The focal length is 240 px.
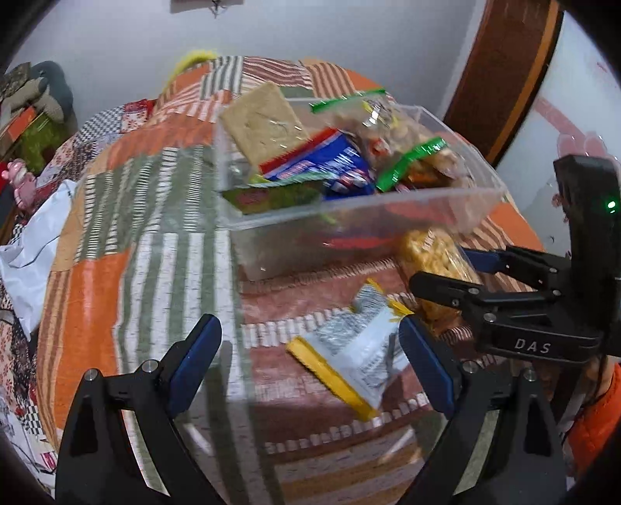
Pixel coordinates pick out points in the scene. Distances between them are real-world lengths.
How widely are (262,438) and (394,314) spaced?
0.358 feet

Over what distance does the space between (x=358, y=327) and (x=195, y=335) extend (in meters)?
0.087

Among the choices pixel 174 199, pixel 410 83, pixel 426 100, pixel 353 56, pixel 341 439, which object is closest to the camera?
pixel 341 439

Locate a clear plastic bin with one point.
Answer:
(388, 218)

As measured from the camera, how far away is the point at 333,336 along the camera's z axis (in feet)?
0.421

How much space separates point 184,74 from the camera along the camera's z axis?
0.492 meters

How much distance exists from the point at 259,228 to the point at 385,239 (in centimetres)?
10.3

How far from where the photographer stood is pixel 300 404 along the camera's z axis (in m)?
0.119

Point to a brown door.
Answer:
(505, 78)

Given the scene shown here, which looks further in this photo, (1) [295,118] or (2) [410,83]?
(2) [410,83]

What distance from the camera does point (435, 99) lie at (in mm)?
1710

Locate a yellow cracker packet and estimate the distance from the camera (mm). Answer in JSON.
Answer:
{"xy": [435, 260], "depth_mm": 156}

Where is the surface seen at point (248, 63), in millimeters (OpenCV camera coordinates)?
(-170, -508, 481)

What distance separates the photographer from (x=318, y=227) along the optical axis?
136 millimetres

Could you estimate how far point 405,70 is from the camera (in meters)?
1.399

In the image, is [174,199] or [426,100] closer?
[174,199]

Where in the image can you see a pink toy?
[23, 183]

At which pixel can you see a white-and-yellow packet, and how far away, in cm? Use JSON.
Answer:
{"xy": [357, 350], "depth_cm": 12.1}

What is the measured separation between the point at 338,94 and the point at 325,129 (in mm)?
476

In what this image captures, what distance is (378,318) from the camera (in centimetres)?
13.3

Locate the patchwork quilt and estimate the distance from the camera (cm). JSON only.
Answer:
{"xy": [163, 218], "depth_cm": 18.9}

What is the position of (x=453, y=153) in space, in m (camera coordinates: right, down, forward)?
(0.126, -0.086, 0.171)

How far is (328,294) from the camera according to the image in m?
0.169
